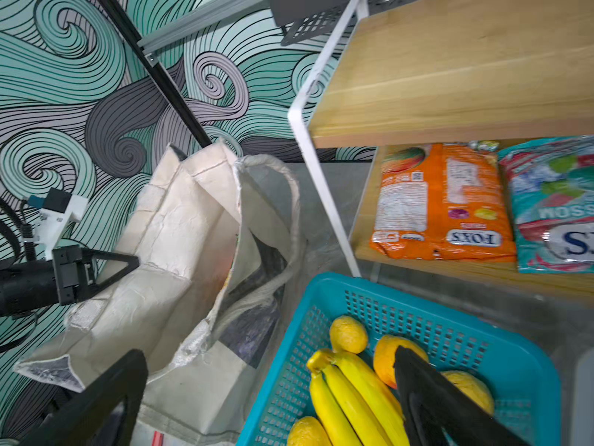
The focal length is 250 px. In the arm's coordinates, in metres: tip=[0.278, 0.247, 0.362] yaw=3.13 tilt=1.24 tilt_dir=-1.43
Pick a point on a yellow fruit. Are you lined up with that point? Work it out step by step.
Yellow fruit: pixel (348, 332)
Where the gripper would land, going straight down: (367, 430)
Error right in the picture: about 0.004 m
Error up in the picture: about 0.107 m
Picture right, in the arm's axes = (cos(yaw), sin(yaw)) = (cos(3.13), sin(3.13)) = (-1.000, 0.012)
Picture up, in the arm's axes = (-sin(yaw), cos(yaw)) = (-0.012, -1.000)
Move = error right * picture right + error up * picture up = 0.004 * (-1.000, 0.012) + 0.107 * (-0.012, -1.000) = (-0.005, -0.107) m
Target = tip + move = (0.278, 0.247) + (-0.005, -0.107) = (0.273, 0.140) m
Length of the move = sqrt((-0.005)^2 + (-0.107)^2) = 0.107 m
Lined up (within 0.02 m)? 0.107 >= 0.02, so no
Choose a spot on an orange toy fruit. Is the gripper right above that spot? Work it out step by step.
Orange toy fruit: pixel (389, 342)
Where the gripper would land, going straight down: (367, 430)
Error right in the picture: about 0.055 m
Error up in the picture: about 0.084 m
Picture right, in the arm's axes = (cos(yaw), sin(yaw)) = (cos(3.13), sin(3.13)) = (-1.000, 0.012)
Picture up, in the arm's axes = (-sin(yaw), cos(yaw)) = (-0.012, -1.000)
Move = error right * picture right + error up * picture up = 0.055 * (-1.000, 0.012) + 0.084 * (-0.012, -1.000) = (-0.056, -0.083) m
Target = tip + move = (0.278, 0.247) + (-0.056, -0.083) = (0.222, 0.164) m
Length of the move = sqrt((-0.056)^2 + (-0.083)^2) = 0.100 m
Lined up (within 0.02 m)? 0.100 >= 0.02, so no
